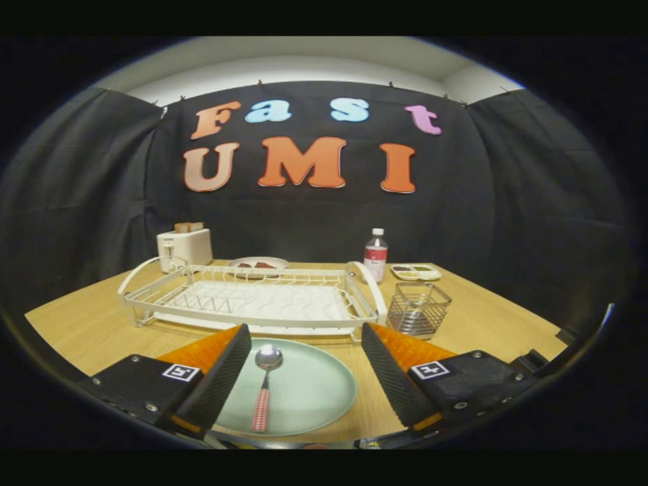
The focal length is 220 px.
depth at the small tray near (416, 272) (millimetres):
684
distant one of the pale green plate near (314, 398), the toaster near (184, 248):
toaster
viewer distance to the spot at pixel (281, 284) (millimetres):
554
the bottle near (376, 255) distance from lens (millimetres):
574
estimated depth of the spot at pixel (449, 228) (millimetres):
858
